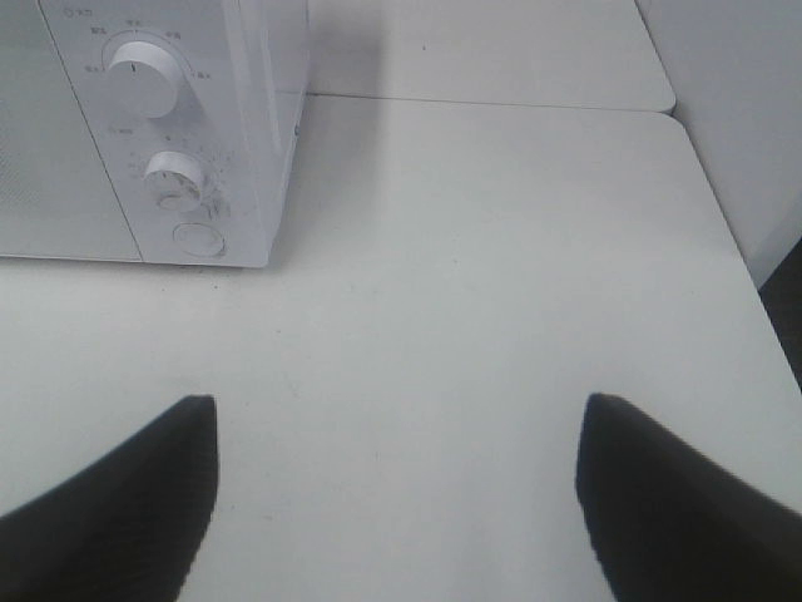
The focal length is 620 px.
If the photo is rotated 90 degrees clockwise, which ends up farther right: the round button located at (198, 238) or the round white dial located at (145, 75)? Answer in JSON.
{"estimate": "the round white dial"}
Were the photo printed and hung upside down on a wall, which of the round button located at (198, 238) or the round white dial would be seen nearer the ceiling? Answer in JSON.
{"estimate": "the round button"}
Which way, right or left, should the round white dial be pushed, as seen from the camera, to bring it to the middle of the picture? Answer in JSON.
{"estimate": "right"}
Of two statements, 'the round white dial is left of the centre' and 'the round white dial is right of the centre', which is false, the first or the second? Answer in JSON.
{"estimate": "the second"}
